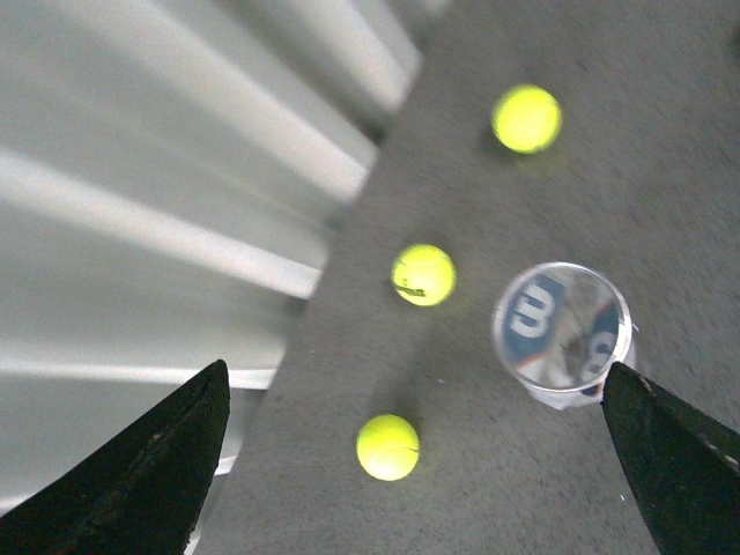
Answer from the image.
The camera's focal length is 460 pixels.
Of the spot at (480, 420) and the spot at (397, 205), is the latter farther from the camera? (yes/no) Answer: yes
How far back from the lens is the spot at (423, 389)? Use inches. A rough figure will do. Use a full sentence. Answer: The estimated depth of the spot at (423, 389) from the camera is 21 inches.
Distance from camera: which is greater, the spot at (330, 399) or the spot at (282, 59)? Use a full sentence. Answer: Comparing the spot at (330, 399) with the spot at (282, 59), the object at greater depth is the spot at (330, 399).
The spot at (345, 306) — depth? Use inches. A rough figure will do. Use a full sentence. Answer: The camera is separated from the spot at (345, 306) by 25 inches.
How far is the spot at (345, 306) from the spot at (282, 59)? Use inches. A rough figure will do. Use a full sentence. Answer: The spot at (345, 306) and the spot at (282, 59) are 12 inches apart.
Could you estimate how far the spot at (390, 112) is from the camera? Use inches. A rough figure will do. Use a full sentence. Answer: Seen from the camera, the spot at (390, 112) lies at a depth of 26 inches.
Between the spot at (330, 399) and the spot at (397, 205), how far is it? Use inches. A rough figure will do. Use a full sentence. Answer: The spot at (397, 205) and the spot at (330, 399) are 11 inches apart.
